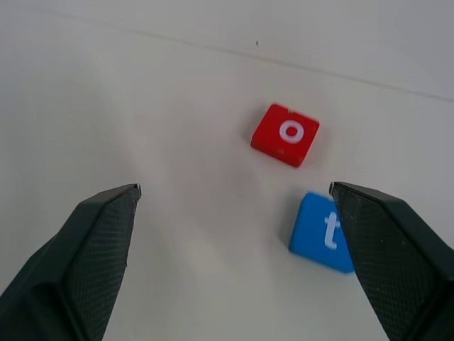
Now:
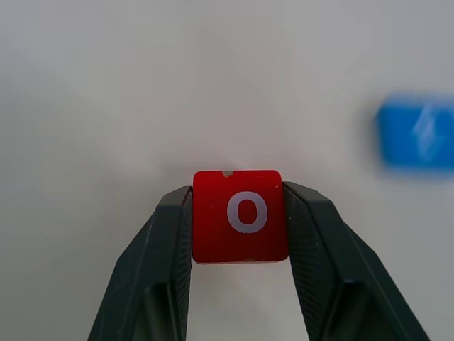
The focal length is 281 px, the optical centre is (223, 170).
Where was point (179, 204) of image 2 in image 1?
on the gripper
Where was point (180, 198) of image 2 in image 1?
on the gripper
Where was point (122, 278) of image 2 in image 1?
on the gripper
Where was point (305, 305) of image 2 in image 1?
on the gripper
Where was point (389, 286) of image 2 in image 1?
on the gripper
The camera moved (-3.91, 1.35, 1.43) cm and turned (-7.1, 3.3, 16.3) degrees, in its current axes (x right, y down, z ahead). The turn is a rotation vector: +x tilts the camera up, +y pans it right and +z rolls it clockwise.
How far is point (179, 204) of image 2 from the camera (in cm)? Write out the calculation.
In image 1: it moves with the camera, so can't triangulate
Depth ≈ 7.8 cm
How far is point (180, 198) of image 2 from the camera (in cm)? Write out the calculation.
In image 1: it moves with the camera, so can't triangulate
Depth ≈ 8.3 cm
